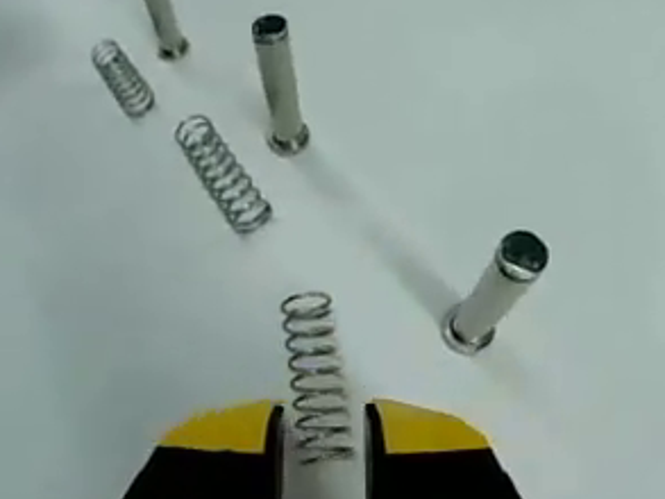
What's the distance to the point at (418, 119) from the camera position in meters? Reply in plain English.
Looking through the camera, the point at (418, 119) is about 0.19 m away.
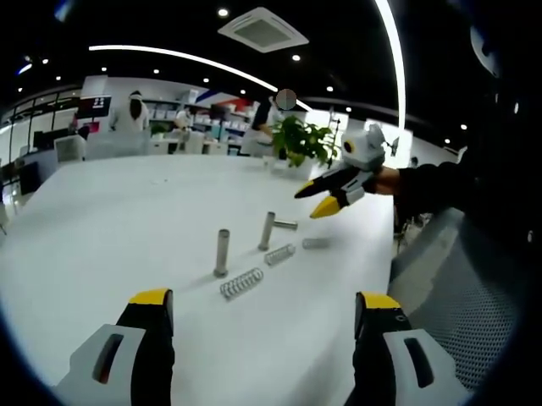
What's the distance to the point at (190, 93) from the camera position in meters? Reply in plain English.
Looking through the camera, the point at (190, 93) is about 3.67 m away.
